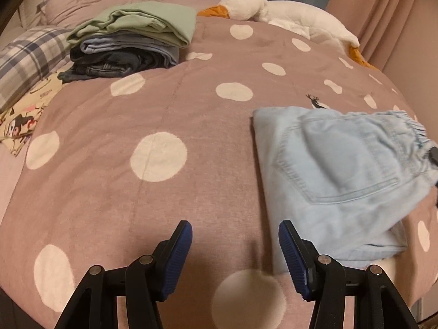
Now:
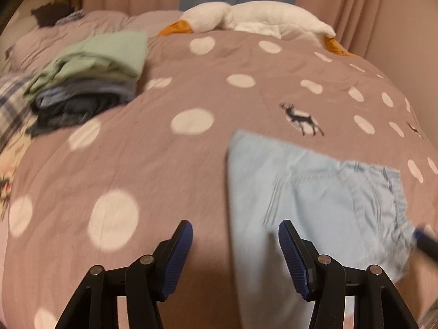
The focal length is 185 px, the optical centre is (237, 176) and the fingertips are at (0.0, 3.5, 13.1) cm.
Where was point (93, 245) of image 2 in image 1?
[135, 176]
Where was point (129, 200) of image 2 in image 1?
[179, 142]
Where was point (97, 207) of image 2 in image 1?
[142, 144]
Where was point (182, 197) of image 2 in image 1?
[229, 146]
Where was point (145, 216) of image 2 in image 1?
[194, 156]
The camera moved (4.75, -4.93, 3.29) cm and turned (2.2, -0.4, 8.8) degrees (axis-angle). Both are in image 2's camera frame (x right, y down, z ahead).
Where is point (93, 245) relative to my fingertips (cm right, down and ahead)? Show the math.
Match in image 1: (135, 176)
Lens distortion: too large to triangulate
Estimated depth ~ 14.2 cm
Right of the camera ~ -15.3 cm
Down from the camera ~ 7.4 cm
From the fingertips = (right, down, depth) - fingertips = (-15.3, 7.4, 14.2) - (0.0, 3.5, 13.1) = (-15.3, 3.9, 1.1) cm
Between the fingers? no
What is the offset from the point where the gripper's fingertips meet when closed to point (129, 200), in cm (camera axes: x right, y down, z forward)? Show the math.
Match in image 1: (179, 142)
Lens distortion: too large to triangulate
Estimated depth ~ 18.4 cm
Right of the camera ~ -12.2 cm
Down from the camera ~ 2.8 cm
From the fingertips = (right, down, depth) - fingertips = (-12.2, 2.8, 18.4) - (0.0, 3.5, 13.1) = (-12.2, -0.7, 5.3) cm
Between the fingers? no
